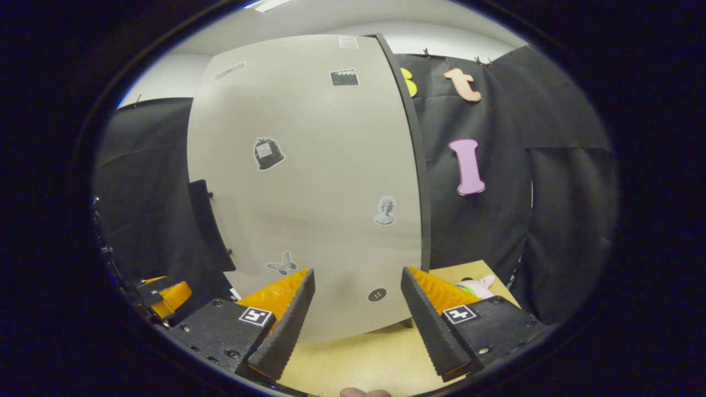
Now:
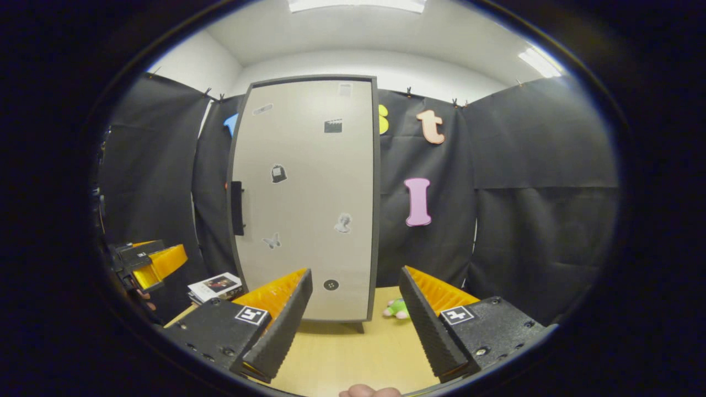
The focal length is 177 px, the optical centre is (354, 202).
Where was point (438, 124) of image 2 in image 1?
[470, 82]
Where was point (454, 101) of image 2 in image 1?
[477, 59]
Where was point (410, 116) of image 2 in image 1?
[437, 75]
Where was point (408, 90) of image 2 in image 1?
[425, 52]
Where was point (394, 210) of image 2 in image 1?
[443, 178]
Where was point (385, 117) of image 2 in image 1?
[410, 79]
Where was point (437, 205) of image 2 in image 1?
[489, 168]
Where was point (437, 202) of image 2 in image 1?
[489, 164]
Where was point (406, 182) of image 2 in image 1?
[451, 145]
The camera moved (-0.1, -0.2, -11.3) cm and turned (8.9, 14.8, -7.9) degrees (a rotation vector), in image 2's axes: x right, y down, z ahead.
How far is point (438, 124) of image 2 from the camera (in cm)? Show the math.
Same point in image 1: (470, 82)
Lens distortion: too large to triangulate
Depth: about 98.4 cm
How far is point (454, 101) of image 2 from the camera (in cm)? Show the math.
Same point in image 1: (477, 59)
Lens distortion: too large to triangulate
Depth: about 97.8 cm
